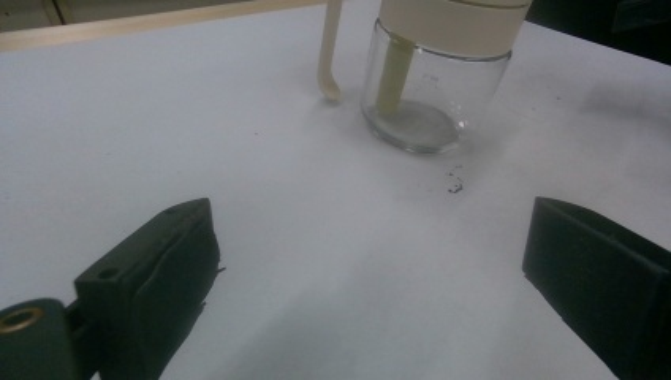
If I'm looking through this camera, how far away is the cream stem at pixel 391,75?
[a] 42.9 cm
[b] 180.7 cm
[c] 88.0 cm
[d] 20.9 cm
[d] 20.9 cm
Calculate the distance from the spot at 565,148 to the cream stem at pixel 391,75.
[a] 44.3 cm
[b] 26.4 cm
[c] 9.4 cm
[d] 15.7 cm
[d] 15.7 cm
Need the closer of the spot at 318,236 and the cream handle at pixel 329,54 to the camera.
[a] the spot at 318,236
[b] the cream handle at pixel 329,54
[a] the spot at 318,236
